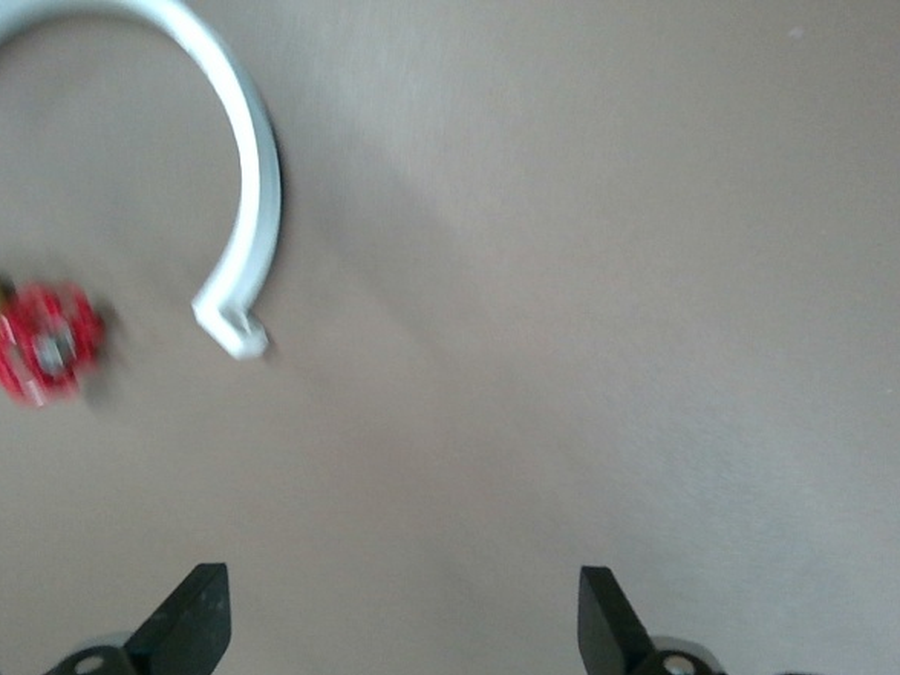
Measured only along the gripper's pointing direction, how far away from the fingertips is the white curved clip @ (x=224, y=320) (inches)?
3.7 in
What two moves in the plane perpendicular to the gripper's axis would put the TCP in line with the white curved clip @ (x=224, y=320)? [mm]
Left 82 mm and up 77 mm
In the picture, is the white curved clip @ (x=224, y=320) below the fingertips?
No
